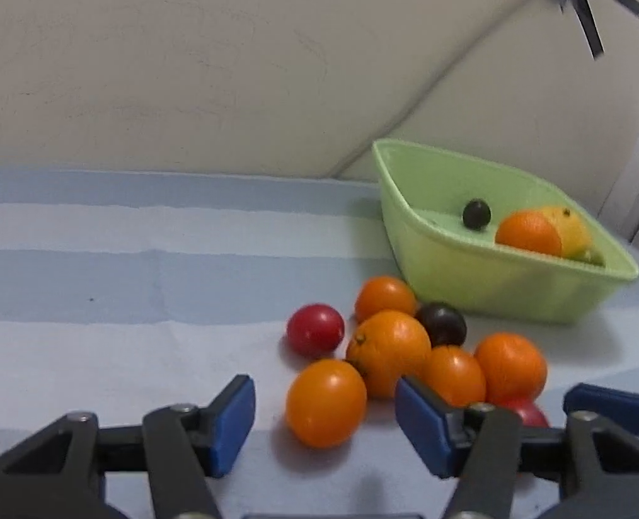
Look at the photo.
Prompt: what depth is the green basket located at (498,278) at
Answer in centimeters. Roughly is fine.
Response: 24 cm

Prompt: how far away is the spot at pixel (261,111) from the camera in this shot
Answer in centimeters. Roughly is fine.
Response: 35 cm

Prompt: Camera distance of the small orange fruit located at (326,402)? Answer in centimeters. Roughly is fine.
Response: 16 cm

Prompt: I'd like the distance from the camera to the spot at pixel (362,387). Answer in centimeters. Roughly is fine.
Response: 17 cm

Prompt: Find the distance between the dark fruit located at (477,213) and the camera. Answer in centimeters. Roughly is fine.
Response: 36 cm

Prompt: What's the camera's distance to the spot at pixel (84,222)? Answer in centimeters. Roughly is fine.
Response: 26 cm

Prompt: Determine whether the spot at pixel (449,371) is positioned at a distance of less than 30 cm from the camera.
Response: yes

